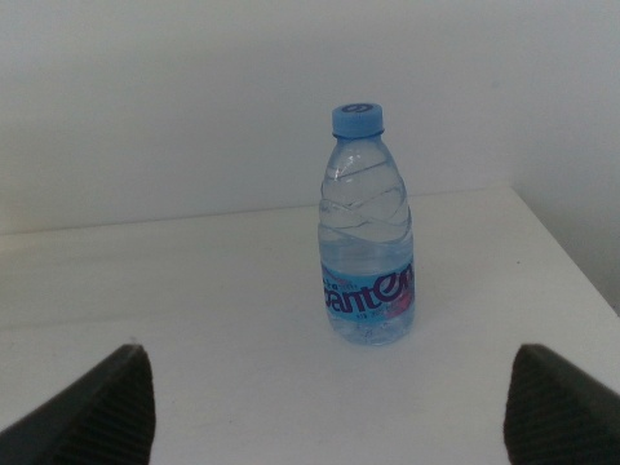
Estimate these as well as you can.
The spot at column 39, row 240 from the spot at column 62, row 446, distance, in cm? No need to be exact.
62 cm.
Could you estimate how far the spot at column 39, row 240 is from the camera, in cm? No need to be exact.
64 cm.
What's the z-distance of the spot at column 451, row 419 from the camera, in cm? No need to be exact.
35 cm.
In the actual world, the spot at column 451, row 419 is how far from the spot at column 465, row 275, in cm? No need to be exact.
16 cm.
